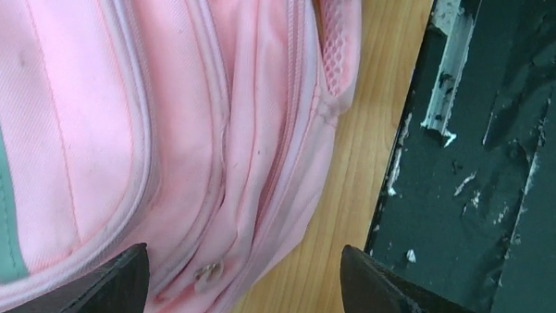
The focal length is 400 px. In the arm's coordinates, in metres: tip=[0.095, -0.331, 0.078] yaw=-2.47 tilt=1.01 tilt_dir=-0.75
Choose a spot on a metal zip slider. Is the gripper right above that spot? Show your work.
Metal zip slider: at (206, 273)
Where the gripper would land: (255, 254)
Gap right in the image ≈ -0.019 m
Gap up in the image ≈ -0.008 m
Image right, in the arm's axes = (cos(yaw), sin(yaw)) = (cos(-2.47), sin(-2.47)) = (-0.783, -0.622)
Image up, in the arm's axes = (-sin(yaw), cos(yaw)) = (0.622, -0.783)
Move = gap right × image right + gap up × image up = -0.019 × (-0.783, -0.622) + (-0.008) × (0.622, -0.783) = (0.010, 0.018) m
Target = tip + move = (0.095, -0.331) + (0.010, 0.018) = (0.105, -0.313) m
Length of the move = √(0.010² + 0.018²) = 0.021 m
Lined up (within 0.02 m)? 0.021 ≥ 0.02, so no
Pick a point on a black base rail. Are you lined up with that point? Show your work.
Black base rail: at (515, 167)
Where the gripper would land: (255, 254)
Gap right in the image ≈ 0.119 m
Gap up in the image ≈ 0.043 m
Image right, in the arm's axes = (cos(yaw), sin(yaw)) = (cos(-2.47), sin(-2.47)) = (-0.783, -0.622)
Image up, in the arm's axes = (-sin(yaw), cos(yaw)) = (0.622, -0.783)
Move = gap right × image right + gap up × image up = 0.119 × (-0.783, -0.622) + 0.043 × (0.622, -0.783) = (-0.066, -0.108) m
Target = tip + move = (0.095, -0.331) + (-0.066, -0.108) = (0.029, -0.439) m
Length of the move = √((-0.066)² + (-0.108)²) = 0.127 m
Lined up (within 0.02 m)? 0.127 ≥ 0.02, so no
